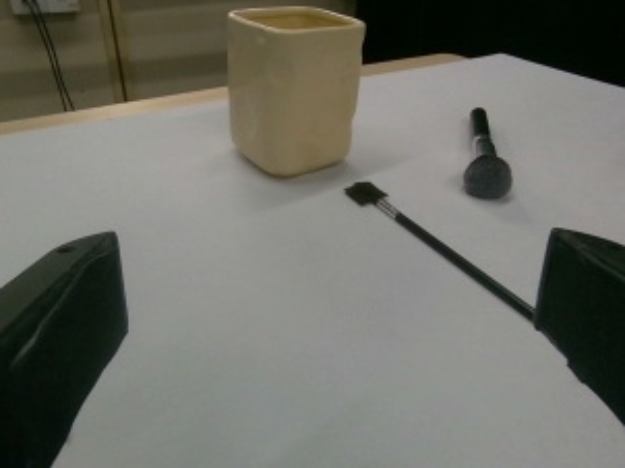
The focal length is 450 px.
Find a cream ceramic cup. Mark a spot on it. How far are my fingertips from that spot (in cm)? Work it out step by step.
Where the fingertips would meet: at (324, 249), depth ≈ 11.4 cm
Cream ceramic cup: at (292, 44), depth ≈ 28.5 cm
Ahead = object depth - fingertip depth = 28.5 - 11.4 = 17.1 cm
Right of the fingertips ≈ -0.6 cm
Down from the fingertips ≈ -11.8 cm
Straight-line distance = sqrt(ahead^2 + right^2 + down^2) = sqrt(17.1^2 + (-0.6)^2 + (-11.8)^2) = 20.8 cm
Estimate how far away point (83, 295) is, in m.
0.076
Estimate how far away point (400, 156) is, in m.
0.389
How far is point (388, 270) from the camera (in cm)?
26.2
